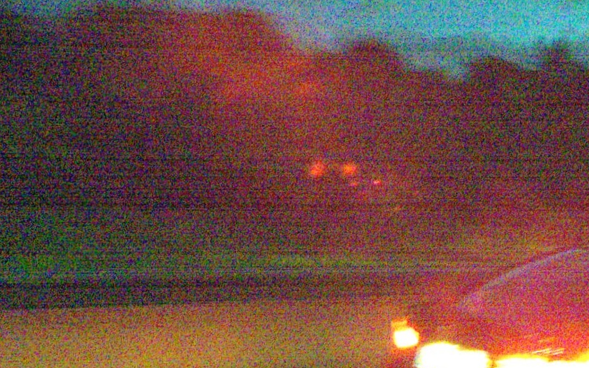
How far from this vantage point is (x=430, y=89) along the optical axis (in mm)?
46687

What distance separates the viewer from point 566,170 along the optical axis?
127 ft

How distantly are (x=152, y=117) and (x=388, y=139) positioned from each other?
13.0 metres

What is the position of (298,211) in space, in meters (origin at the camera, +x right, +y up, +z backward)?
(0.26, -1.15, -30.56)

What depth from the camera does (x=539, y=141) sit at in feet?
152

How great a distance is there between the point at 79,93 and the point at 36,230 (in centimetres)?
702

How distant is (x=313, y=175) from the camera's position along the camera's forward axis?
31.1 meters

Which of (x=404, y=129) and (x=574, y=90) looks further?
(x=574, y=90)

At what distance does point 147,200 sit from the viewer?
30408mm

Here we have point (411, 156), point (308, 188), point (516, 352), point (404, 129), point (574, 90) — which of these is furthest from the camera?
point (574, 90)

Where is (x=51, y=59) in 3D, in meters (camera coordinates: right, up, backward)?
(-11.96, 5.93, -38.95)

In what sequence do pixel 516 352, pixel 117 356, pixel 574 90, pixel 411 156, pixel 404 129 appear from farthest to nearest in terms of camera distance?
1. pixel 574 90
2. pixel 404 129
3. pixel 411 156
4. pixel 516 352
5. pixel 117 356

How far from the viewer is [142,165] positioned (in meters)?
32.7

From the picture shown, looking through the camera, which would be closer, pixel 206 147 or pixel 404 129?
pixel 206 147

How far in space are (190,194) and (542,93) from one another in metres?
31.4

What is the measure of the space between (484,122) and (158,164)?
76.5ft

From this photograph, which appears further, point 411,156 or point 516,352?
point 411,156

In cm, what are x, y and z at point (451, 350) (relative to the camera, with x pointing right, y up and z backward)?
(60, -61, -261)

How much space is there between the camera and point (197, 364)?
2076 mm

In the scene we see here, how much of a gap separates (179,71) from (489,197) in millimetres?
16896

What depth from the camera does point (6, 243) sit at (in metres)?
26.0

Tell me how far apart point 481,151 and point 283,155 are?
1634cm

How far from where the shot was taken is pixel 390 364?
2282mm
